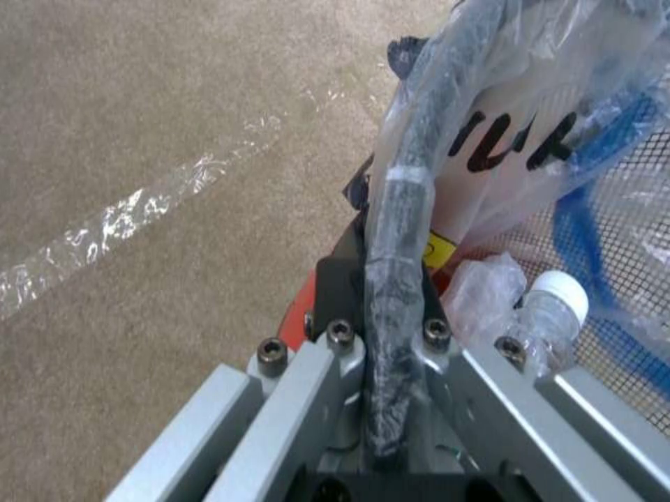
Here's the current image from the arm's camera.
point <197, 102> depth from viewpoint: 55 centimetres
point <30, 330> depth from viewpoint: 38 centimetres
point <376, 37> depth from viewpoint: 74 centimetres
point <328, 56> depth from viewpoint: 67 centimetres
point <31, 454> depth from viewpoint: 34 centimetres
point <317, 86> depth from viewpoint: 64 centimetres
